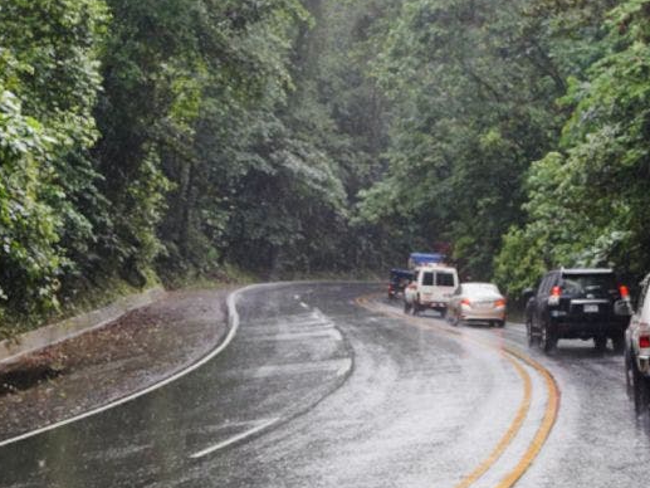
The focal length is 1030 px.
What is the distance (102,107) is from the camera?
106ft

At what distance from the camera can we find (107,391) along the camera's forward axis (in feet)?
56.8

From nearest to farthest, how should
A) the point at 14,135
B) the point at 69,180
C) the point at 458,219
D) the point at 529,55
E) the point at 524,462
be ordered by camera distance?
the point at 524,462, the point at 14,135, the point at 69,180, the point at 529,55, the point at 458,219

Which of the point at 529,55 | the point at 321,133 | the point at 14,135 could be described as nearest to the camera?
the point at 14,135

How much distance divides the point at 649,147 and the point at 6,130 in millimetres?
17326

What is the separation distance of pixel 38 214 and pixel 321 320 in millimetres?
16085

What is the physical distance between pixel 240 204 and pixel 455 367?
5135 centimetres

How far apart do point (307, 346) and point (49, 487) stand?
14651 millimetres

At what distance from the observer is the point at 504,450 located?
10.1m

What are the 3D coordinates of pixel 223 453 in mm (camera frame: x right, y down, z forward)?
(-1056, 2179, 10819)

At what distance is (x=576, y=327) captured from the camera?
21672mm

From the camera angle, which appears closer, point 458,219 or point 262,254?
point 458,219

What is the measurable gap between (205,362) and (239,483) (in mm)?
12188

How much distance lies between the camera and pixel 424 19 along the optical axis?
148ft

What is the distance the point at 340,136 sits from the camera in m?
74.3

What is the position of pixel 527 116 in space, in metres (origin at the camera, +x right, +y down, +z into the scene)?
(8.51, -5.37, 42.79)

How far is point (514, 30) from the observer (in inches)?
1670

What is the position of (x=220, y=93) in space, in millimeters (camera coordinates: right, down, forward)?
(-5244, -7575, 52007)

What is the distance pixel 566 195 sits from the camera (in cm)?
2869

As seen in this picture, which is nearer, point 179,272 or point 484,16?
point 484,16

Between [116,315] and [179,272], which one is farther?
[179,272]

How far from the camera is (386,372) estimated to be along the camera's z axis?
18185 mm

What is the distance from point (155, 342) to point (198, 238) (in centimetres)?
3525
